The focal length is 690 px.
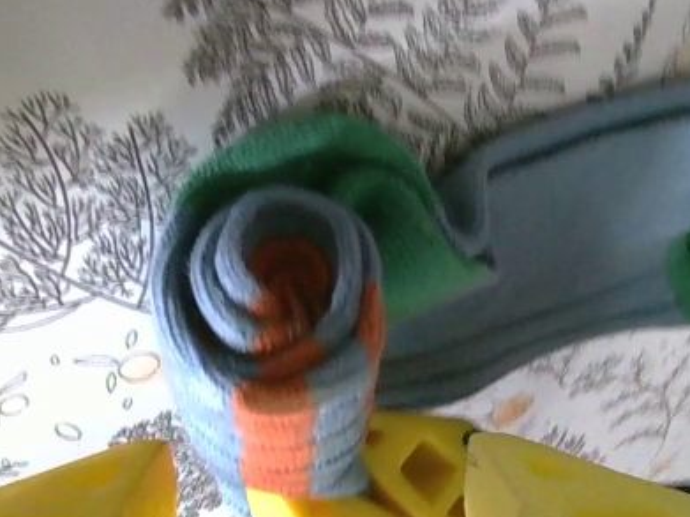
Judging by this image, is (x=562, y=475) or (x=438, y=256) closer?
(x=562, y=475)

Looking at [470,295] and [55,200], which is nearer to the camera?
[55,200]

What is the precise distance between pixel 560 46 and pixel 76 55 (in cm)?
9.6

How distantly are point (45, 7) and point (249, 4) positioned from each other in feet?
0.10

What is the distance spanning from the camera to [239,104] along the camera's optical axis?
11.5cm

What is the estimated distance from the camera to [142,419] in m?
0.16

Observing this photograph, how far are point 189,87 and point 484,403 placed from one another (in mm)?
166

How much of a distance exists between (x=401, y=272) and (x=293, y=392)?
3.6 centimetres

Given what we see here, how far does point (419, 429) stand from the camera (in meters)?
0.16

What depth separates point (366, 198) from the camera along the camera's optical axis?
0.405 ft

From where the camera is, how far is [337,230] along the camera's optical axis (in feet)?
0.36

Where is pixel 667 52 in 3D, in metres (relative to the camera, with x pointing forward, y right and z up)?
(0.159, 0.074, 0.048)

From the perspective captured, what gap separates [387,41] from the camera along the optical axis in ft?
0.40

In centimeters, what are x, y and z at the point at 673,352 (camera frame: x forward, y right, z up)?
(28.8, 13.3, -3.8)

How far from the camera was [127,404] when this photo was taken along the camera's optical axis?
0.15 meters

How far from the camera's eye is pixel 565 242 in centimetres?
18.2

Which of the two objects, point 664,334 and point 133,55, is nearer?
point 133,55

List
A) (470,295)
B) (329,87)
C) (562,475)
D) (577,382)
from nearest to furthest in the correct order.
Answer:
(562,475)
(329,87)
(470,295)
(577,382)

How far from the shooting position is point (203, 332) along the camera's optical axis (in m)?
0.11

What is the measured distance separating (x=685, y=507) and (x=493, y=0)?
0.09 metres

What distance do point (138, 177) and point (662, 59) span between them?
0.400ft

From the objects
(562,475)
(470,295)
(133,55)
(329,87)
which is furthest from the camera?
(470,295)

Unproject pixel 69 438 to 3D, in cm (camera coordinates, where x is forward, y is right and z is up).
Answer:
(15.2, -6.1, -4.0)
